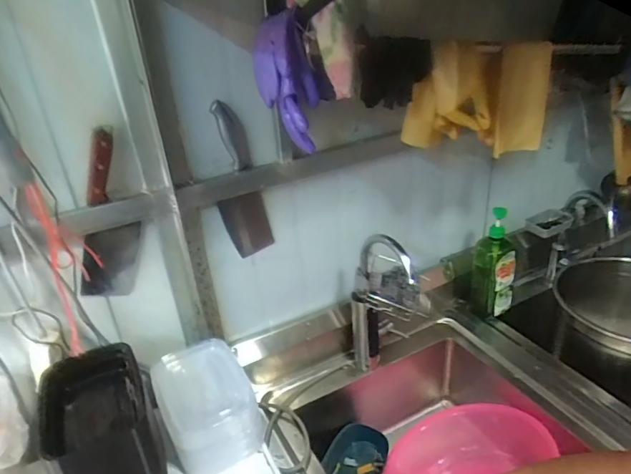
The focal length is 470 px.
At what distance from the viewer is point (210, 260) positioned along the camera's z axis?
0.874 m

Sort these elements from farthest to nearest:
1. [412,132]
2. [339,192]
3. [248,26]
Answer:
[339,192], [412,132], [248,26]

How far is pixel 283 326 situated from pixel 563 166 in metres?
0.865

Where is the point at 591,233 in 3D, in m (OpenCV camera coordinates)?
(0.774, -0.009, 1.316)

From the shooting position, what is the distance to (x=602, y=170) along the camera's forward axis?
136.6 centimetres

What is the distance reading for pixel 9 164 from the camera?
0.630 metres

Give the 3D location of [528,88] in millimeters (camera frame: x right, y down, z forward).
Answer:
(367, -256, 807)

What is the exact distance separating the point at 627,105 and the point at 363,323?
74.9 cm

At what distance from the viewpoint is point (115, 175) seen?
0.725m

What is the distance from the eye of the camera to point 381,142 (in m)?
0.883

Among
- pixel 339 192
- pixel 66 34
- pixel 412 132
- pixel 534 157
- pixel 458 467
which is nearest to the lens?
pixel 66 34

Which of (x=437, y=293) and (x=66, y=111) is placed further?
(x=437, y=293)

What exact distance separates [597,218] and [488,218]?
337 millimetres

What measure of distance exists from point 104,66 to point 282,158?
310mm

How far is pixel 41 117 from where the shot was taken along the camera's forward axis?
647mm

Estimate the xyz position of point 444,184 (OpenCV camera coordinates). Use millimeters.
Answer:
(292, -119, 1061)

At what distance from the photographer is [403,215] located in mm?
1068

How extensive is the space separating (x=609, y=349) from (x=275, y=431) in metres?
0.736

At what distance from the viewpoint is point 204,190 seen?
80.3 cm

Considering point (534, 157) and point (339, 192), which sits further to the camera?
point (534, 157)

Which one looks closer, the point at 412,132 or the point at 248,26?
the point at 248,26

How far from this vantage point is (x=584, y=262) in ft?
3.897

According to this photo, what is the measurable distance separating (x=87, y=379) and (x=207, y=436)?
0.714ft
